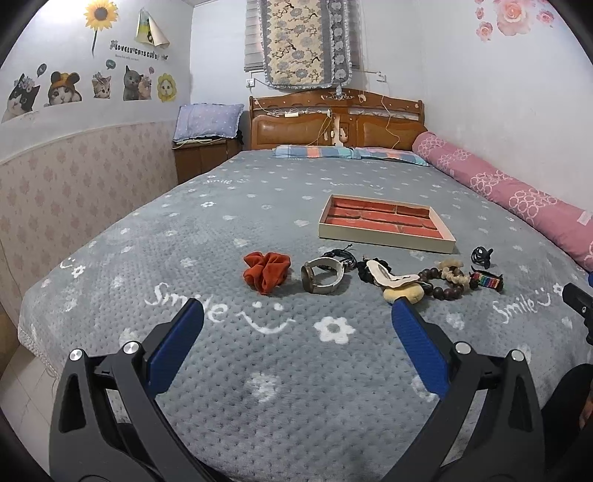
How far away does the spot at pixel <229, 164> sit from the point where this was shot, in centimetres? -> 147.5 centimetres
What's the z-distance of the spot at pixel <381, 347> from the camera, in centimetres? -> 24.5 centimetres
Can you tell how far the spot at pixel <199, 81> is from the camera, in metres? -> 1.938 metres
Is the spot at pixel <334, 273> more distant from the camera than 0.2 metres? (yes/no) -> yes
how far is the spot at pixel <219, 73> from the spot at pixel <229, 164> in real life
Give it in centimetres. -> 137.0 centimetres
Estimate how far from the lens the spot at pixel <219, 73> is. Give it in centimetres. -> 190.4 centimetres
